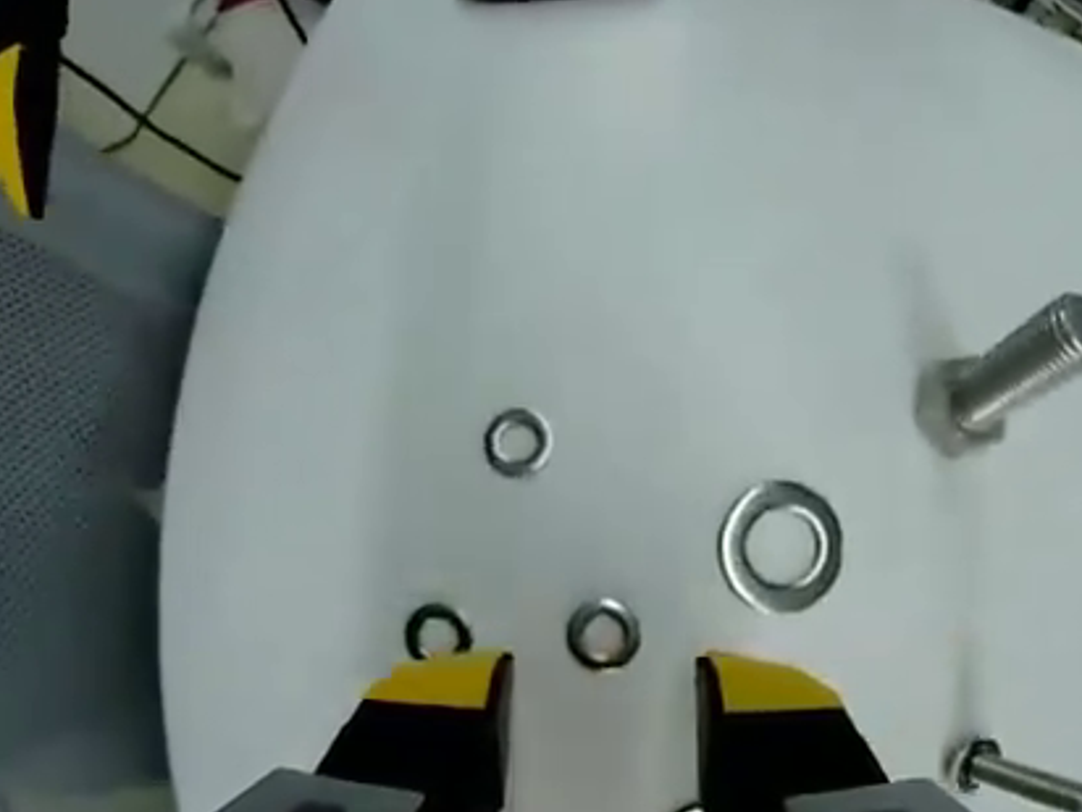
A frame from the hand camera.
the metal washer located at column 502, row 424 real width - 1.8 cm
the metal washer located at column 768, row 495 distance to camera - 14.3 cm
